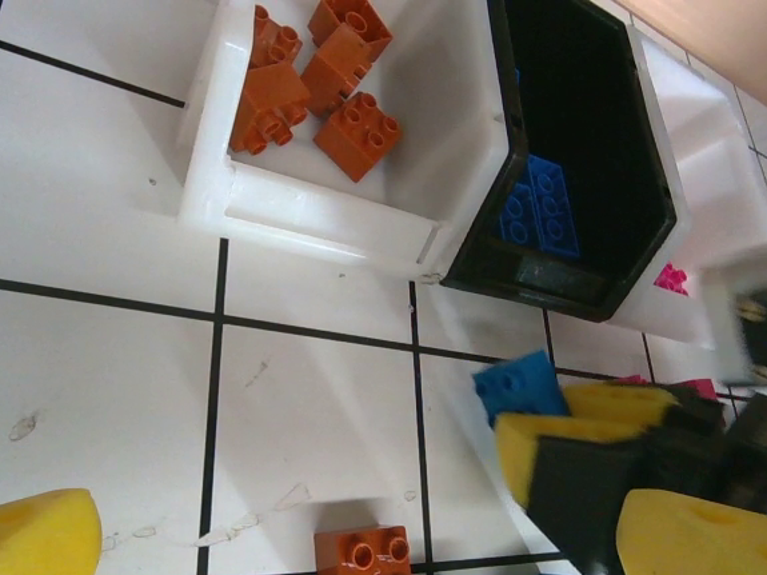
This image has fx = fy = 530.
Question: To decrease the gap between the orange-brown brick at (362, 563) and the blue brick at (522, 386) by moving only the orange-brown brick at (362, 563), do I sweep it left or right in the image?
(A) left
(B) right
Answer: B

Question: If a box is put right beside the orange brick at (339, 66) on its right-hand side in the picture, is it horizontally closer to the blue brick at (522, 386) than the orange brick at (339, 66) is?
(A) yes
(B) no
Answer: A

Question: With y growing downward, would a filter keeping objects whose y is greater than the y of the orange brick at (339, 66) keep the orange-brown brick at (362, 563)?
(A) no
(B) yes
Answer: B

